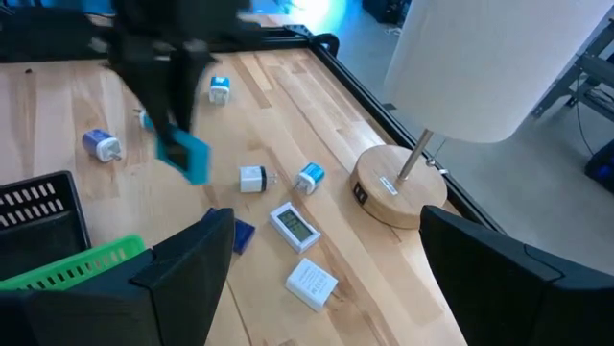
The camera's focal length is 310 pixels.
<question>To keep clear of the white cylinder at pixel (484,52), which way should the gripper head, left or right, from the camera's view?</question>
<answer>left</answer>
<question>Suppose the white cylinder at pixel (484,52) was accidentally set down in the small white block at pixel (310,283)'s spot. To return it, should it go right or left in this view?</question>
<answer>right</answer>
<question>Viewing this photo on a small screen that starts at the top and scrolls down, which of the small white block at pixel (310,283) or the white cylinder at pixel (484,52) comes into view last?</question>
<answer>the small white block</answer>
